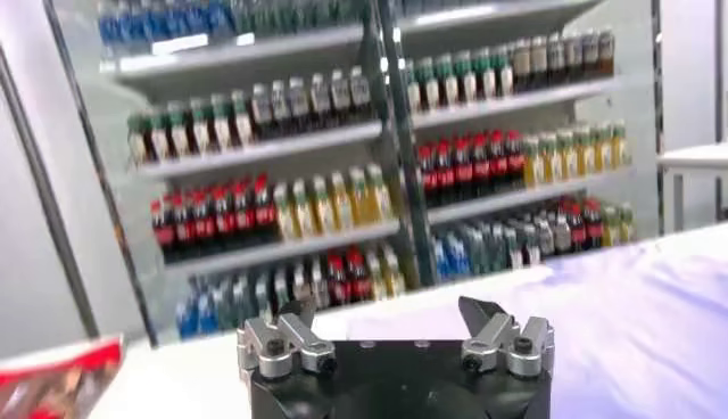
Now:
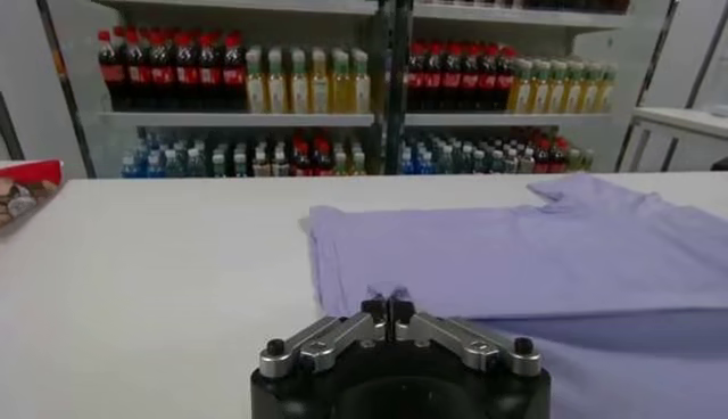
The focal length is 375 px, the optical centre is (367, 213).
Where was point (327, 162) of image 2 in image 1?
[362, 274]
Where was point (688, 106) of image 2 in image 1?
[718, 139]
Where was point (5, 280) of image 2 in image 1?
out of view
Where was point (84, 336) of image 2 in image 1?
out of view
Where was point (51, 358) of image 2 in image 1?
out of view
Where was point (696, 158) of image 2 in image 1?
out of view
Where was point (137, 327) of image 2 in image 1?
out of view
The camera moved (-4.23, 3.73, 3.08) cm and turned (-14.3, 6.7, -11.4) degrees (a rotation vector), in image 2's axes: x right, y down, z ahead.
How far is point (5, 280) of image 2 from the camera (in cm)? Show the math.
In image 1: out of view, so can't triangulate
Depth ≈ 31.8 cm
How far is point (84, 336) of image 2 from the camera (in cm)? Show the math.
In image 1: out of view, so can't triangulate
Depth ≈ 27.0 cm
